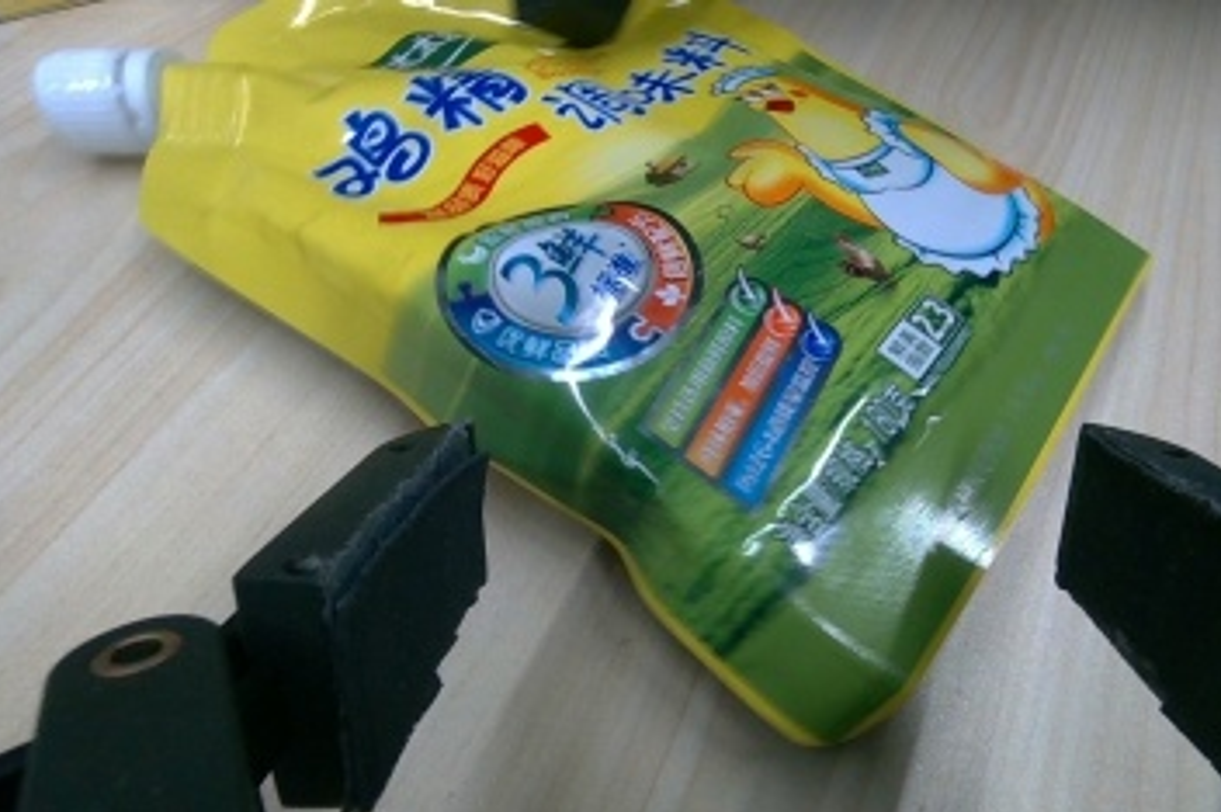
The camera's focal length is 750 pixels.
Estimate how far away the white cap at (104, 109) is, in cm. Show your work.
Actual size ≈ 2.0 cm
Edge pixels: (104, 50), (104, 154)
Size in pixels = 154 − 50 = 104 px
Distance from the camera = focal length × actual size ÷ size in pixels = 750 × 2.0 ÷ 104 = 14.4 cm
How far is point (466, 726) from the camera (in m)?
0.114
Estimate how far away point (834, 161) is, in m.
0.152
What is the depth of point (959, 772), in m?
0.118
